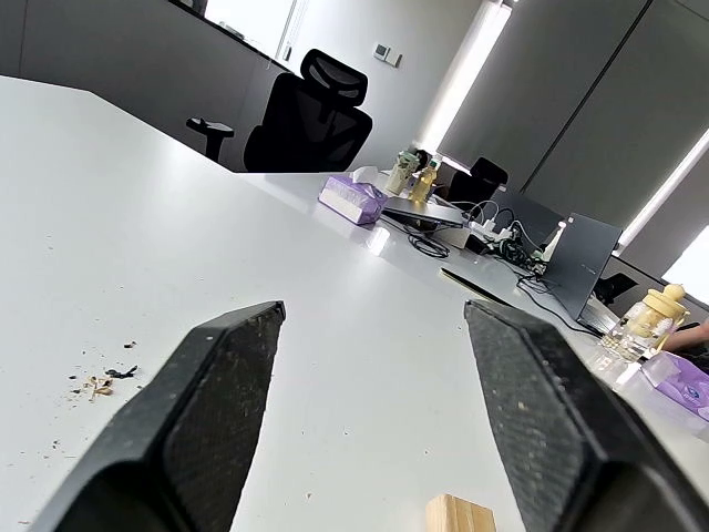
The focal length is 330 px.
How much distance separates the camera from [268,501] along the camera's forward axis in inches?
6.07

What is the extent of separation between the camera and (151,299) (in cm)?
22.8

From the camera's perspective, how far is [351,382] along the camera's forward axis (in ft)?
0.826

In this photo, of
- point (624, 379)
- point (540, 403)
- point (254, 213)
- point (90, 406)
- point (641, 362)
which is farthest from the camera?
point (641, 362)

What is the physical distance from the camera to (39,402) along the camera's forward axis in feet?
0.473

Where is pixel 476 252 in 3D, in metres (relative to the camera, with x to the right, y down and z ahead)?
(0.328, -0.107, 1.002)

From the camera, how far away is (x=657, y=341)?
0.695 metres

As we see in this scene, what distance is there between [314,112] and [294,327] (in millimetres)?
1587

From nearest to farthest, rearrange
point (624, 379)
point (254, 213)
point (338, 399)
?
point (338, 399), point (254, 213), point (624, 379)

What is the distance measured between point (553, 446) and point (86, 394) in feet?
0.629

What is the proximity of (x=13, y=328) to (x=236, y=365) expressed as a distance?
17.4 cm

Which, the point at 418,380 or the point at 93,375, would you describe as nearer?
the point at 93,375

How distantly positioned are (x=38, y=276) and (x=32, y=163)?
0.569 feet

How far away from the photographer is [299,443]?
0.186 meters

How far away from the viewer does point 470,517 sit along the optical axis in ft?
0.581

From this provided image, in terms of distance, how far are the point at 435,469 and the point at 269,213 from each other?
0.380 m

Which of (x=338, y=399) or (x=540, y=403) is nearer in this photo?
(x=540, y=403)

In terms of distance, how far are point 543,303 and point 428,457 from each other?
740 mm

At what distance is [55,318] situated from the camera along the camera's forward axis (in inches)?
7.14

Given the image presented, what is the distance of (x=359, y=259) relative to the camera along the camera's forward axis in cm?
48.4

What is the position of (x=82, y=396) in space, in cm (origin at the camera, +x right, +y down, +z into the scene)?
(-13.2, 5.0, 15.6)

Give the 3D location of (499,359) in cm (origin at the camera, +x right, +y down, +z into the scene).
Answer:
(3.1, 1.7, 7.8)

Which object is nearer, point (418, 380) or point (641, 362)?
point (418, 380)
